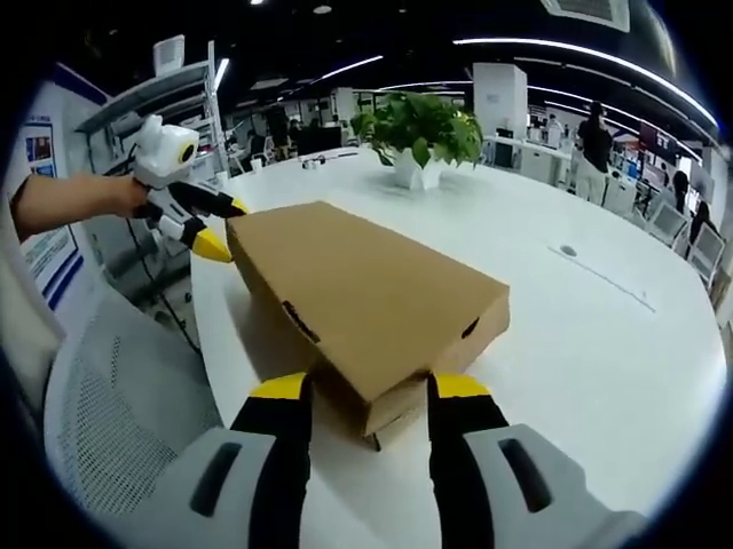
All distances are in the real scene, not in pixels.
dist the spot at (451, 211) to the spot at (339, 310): 0.477 metres
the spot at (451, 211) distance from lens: 0.530 metres
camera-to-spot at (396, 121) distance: 0.517 metres
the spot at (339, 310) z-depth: 0.135 metres
